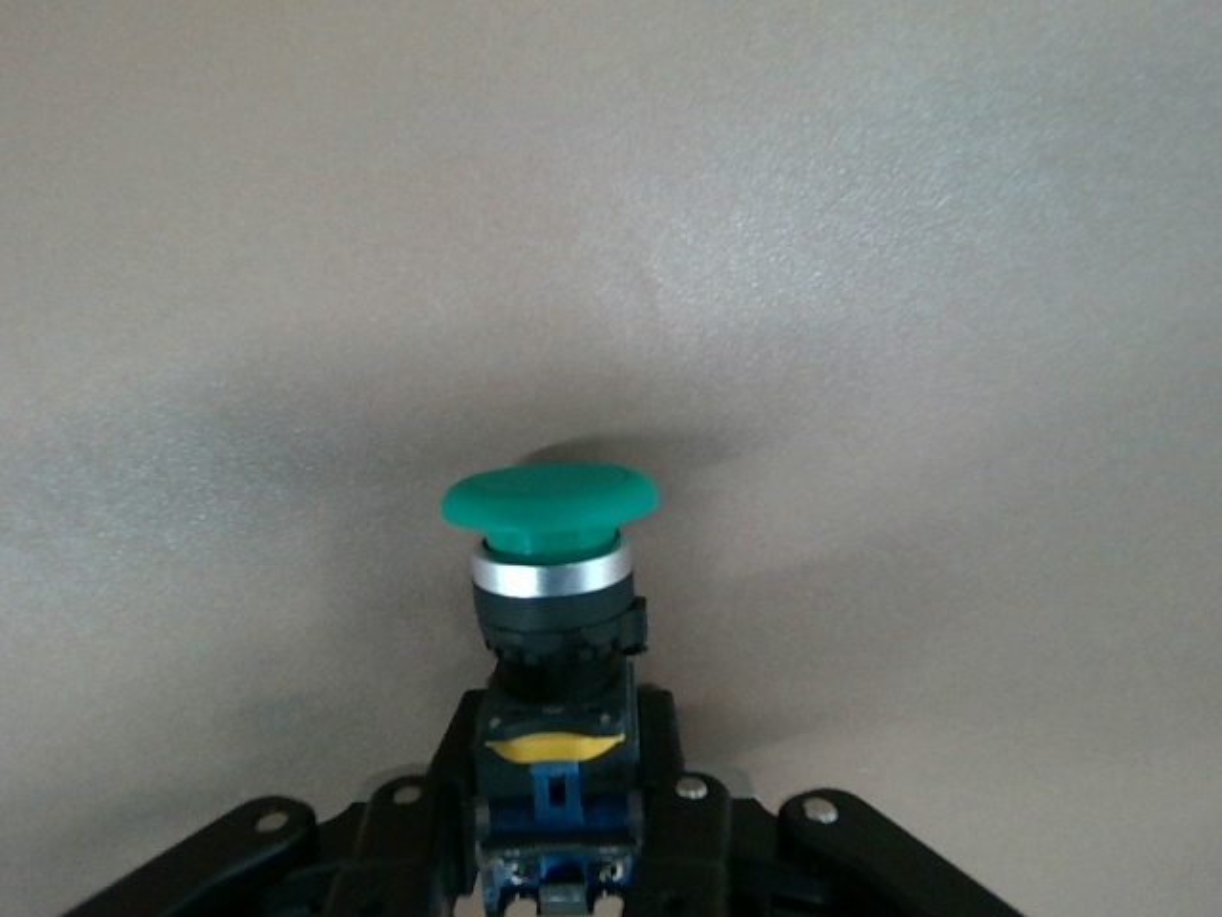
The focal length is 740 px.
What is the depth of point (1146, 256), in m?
0.146
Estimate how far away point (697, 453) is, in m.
0.153
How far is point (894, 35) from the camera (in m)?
0.140
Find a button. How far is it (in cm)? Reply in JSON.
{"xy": [550, 505], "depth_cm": 12.5}
